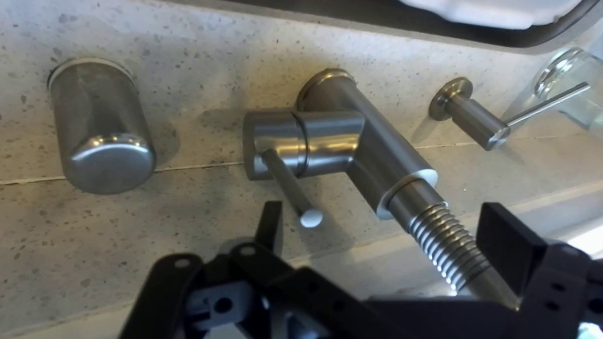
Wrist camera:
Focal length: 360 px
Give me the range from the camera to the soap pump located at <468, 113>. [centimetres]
35.8 cm
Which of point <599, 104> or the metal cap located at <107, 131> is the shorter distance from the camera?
The metal cap located at <107, 131>
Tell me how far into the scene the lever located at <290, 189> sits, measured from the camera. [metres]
0.174 m
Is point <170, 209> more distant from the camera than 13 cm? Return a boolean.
True
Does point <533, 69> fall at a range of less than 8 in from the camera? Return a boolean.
False
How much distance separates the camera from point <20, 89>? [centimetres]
20.0 cm
